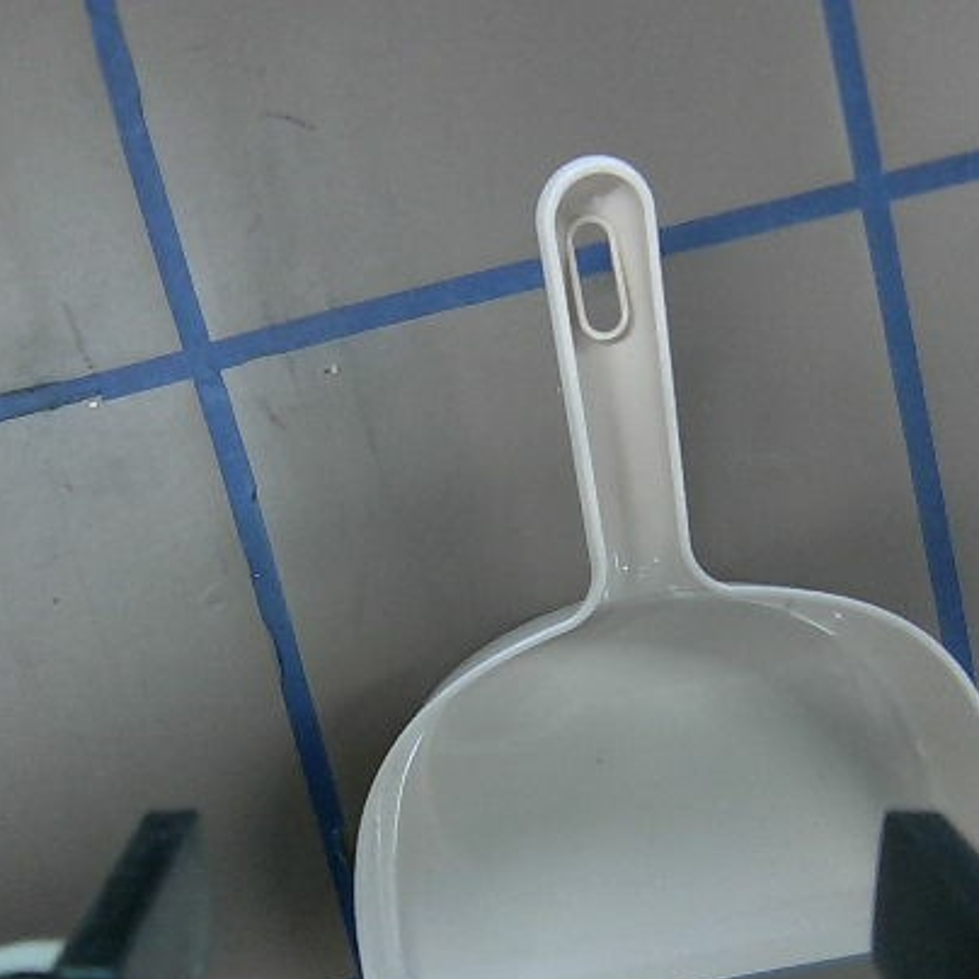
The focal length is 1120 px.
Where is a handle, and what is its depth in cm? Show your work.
Position in the image: (611, 338)
Edges: (593, 159), (651, 591)
Span in pixels = sqrt((651 - 593)^2 + (591 - 159)^2) = 436 px
Real span: about 15.2 cm
Depth = focal length * real span / span in pixels = 1120 * 15.2 / 436 = 39.0 cm
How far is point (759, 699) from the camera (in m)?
0.409
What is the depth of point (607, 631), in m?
0.405
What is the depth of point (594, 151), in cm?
38.9
